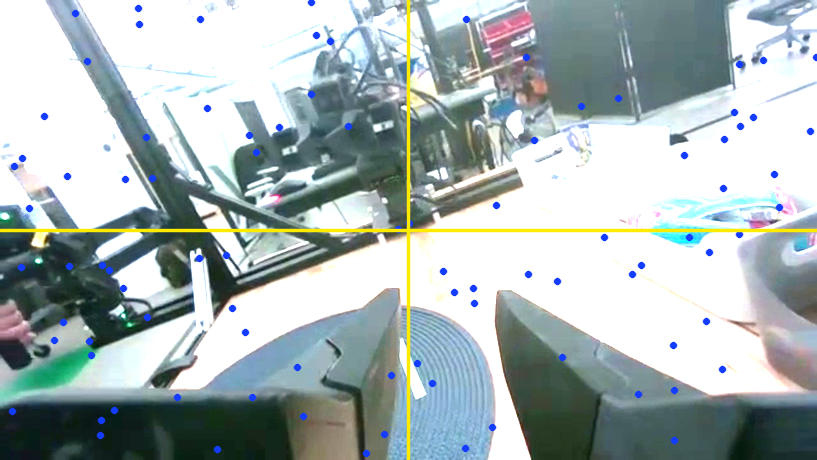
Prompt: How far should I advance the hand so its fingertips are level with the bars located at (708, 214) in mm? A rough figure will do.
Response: around 248 millimetres

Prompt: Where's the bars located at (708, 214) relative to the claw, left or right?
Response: right

